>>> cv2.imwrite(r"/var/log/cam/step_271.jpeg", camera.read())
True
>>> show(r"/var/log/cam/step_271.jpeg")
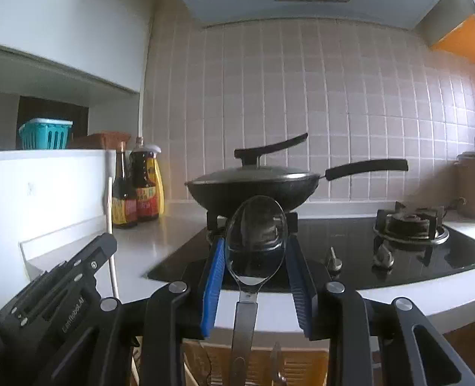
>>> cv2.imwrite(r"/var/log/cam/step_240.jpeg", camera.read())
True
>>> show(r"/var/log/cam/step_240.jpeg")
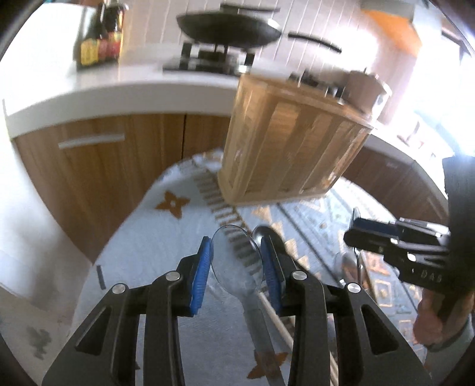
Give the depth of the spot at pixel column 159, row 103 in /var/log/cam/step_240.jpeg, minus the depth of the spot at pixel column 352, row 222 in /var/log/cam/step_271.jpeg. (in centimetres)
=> -39.4 cm
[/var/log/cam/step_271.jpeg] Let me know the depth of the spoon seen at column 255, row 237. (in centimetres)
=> 12.6 cm
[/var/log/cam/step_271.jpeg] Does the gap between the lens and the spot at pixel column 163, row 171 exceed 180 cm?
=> no
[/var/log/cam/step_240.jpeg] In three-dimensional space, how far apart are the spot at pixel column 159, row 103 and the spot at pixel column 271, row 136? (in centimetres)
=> 17.5 cm
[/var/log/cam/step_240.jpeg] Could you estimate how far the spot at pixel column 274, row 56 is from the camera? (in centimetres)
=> 67.1 cm
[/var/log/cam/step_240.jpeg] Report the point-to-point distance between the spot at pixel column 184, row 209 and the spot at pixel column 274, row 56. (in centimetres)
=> 86.2 cm
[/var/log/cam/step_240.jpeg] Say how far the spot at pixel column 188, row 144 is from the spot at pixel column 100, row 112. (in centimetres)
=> 16.6 cm
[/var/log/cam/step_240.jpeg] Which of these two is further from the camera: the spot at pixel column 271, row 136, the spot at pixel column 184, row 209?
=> the spot at pixel column 184, row 209
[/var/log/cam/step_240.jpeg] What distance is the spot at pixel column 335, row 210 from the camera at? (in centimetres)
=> 26.7 cm
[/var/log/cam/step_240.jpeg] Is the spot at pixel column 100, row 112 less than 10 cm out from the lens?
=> no
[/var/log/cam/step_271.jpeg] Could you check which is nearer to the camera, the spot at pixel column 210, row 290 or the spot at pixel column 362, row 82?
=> the spot at pixel column 210, row 290
